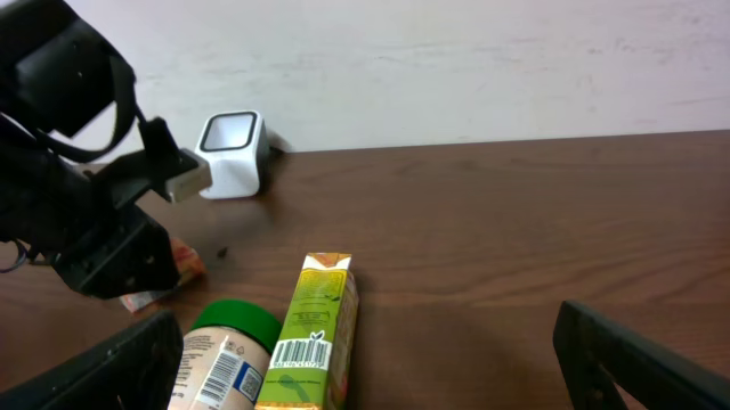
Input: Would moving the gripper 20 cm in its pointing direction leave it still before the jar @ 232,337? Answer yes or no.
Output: No.
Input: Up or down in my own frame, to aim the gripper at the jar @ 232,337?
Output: Down.
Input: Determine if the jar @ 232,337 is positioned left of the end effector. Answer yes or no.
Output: Yes.
